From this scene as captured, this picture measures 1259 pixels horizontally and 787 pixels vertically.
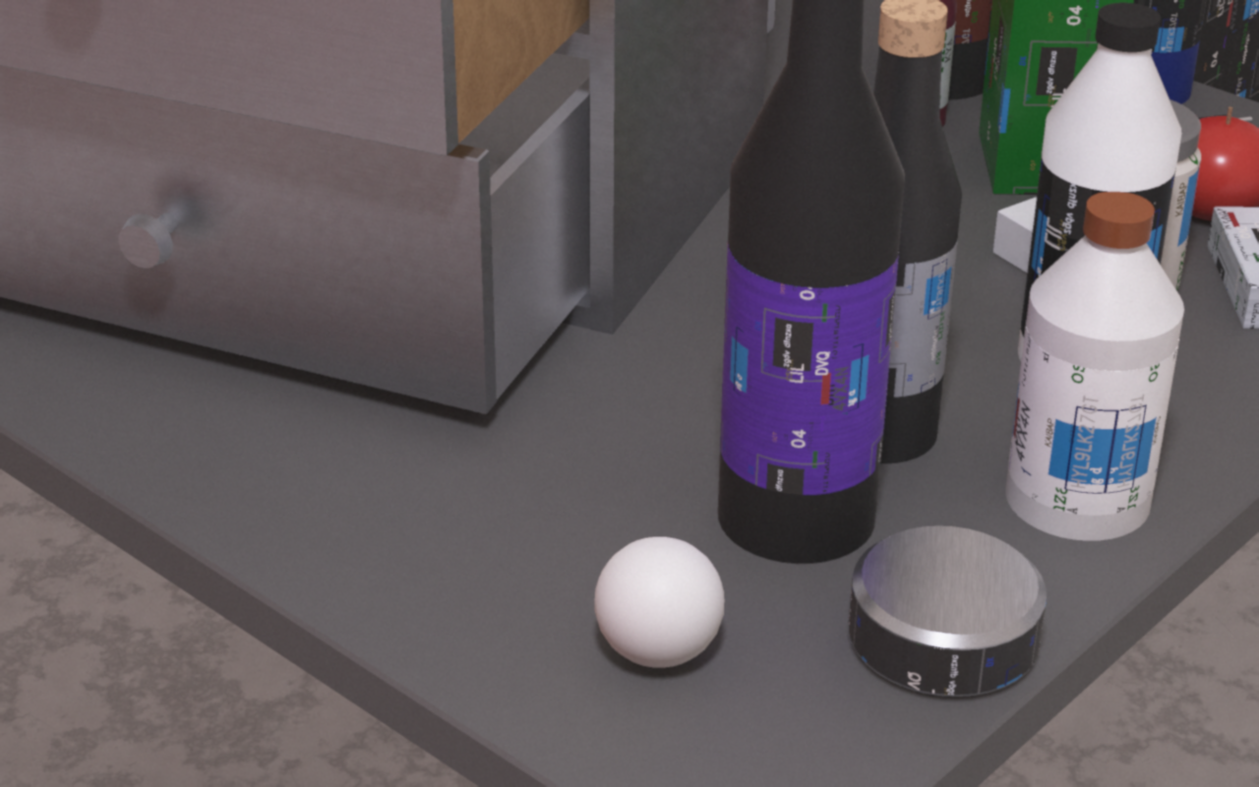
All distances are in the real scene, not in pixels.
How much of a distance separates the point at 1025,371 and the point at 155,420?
0.438m

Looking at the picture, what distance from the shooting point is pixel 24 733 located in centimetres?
206.5

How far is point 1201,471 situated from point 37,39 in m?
0.605

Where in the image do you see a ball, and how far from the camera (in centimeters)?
[659,602], 94.9 centimeters

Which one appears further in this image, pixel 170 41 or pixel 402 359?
pixel 402 359

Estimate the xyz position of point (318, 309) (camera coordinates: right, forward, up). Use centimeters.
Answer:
(-15.7, 112.9, 4.2)

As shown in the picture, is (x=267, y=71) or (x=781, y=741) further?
(x=267, y=71)

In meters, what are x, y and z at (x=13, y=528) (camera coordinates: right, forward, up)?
(-0.640, 2.325, -0.140)

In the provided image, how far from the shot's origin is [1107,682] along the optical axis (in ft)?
7.014

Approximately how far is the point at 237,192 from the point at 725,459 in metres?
0.280

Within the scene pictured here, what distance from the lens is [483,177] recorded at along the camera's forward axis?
3.456ft

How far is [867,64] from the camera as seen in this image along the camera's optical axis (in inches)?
59.17

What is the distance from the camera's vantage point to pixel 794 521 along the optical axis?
3.392 feet

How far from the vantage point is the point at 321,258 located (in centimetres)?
111.1

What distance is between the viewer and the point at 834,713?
0.960 metres

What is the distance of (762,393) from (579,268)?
233 mm

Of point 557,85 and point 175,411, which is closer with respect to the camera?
point 175,411

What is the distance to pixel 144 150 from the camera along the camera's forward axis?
3.671ft
